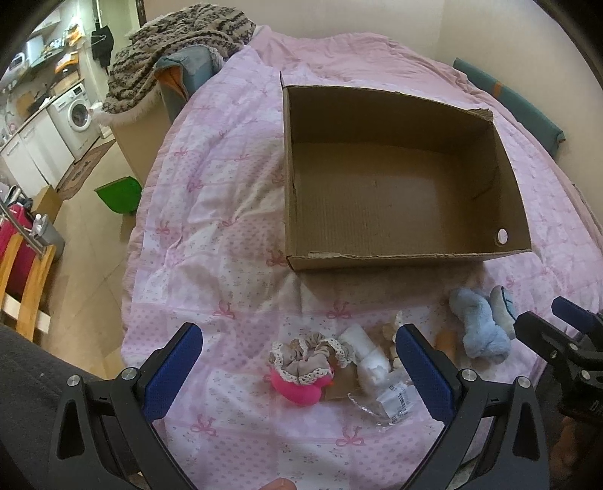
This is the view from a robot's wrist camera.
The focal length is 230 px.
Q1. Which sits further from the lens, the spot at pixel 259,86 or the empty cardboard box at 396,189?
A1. In this photo, of the empty cardboard box at 396,189 and the spot at pixel 259,86, the more distant one is the spot at pixel 259,86.

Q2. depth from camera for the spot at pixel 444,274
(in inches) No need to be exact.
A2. The camera sees the spot at pixel 444,274 at a depth of 10 inches.

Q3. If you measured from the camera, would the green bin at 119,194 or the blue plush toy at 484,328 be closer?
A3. In the depth comparison of the green bin at 119,194 and the blue plush toy at 484,328, the closer one is the blue plush toy.

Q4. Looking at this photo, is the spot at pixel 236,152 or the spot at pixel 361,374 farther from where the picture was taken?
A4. Of the spot at pixel 236,152 and the spot at pixel 361,374, the more distant from the viewpoint is the spot at pixel 236,152.

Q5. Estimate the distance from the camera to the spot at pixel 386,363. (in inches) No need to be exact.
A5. The camera sees the spot at pixel 386,363 at a depth of 7 inches.

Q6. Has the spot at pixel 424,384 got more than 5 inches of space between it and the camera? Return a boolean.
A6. false

